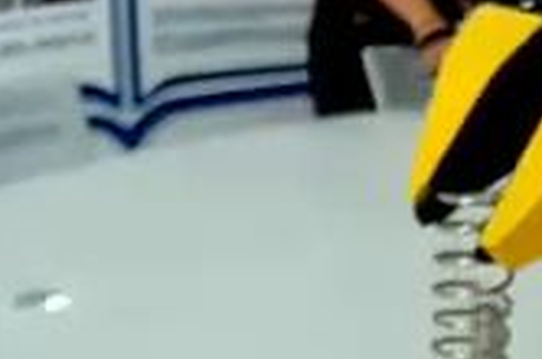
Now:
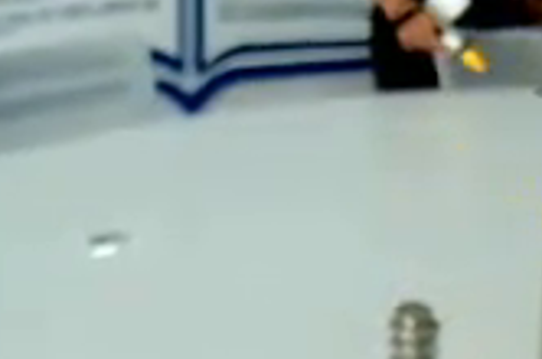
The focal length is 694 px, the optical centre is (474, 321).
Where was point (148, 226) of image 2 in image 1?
[76, 281]
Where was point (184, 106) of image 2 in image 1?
[122, 141]
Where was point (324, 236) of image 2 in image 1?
[253, 282]
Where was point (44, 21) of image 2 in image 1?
out of view
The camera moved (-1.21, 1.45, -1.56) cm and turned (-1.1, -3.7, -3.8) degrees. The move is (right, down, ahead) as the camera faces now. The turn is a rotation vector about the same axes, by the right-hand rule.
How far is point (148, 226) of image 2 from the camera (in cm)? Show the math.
Same point in image 1: (76, 281)
Lens distortion: too large to triangulate
Estimated depth ~ 47.2 cm
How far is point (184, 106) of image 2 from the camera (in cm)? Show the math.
Same point in image 1: (122, 141)
Lens distortion: too large to triangulate
Estimated depth ~ 210.0 cm
